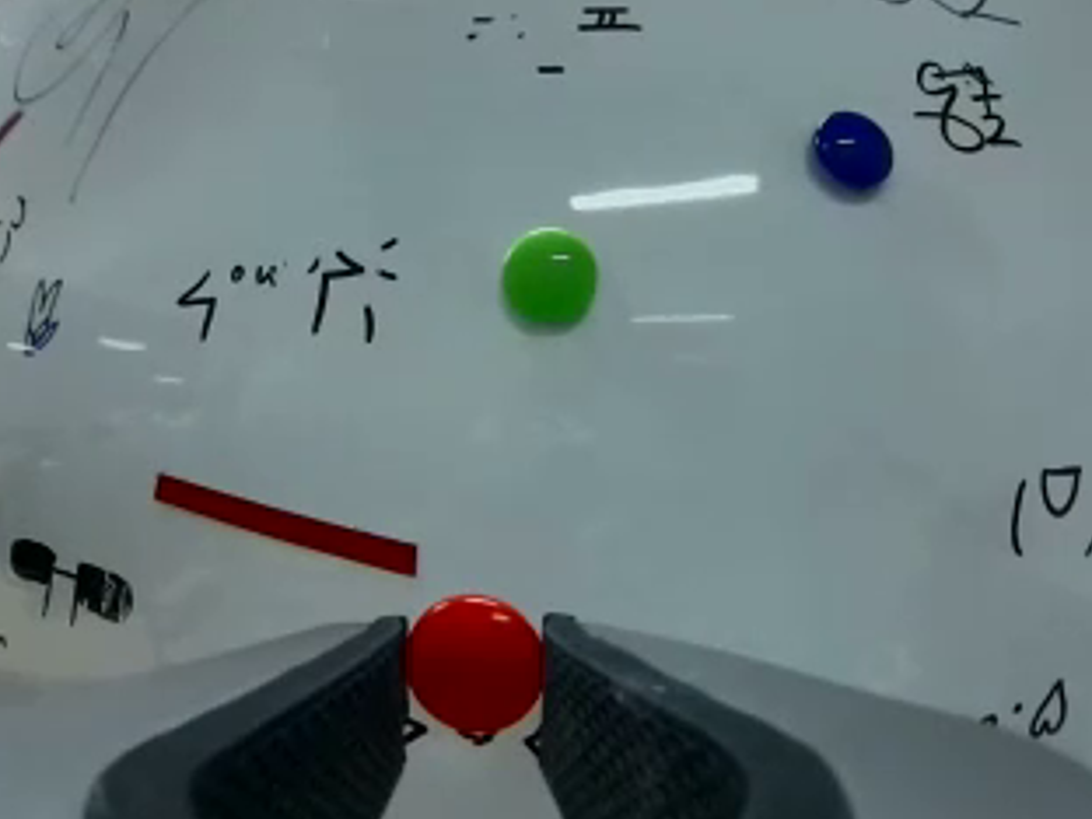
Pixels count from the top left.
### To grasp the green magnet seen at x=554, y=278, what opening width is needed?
1.1in wide.

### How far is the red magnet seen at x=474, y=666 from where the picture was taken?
Roughly 4.1in.

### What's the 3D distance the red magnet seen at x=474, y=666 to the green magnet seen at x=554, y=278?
It comes to 4.3in.

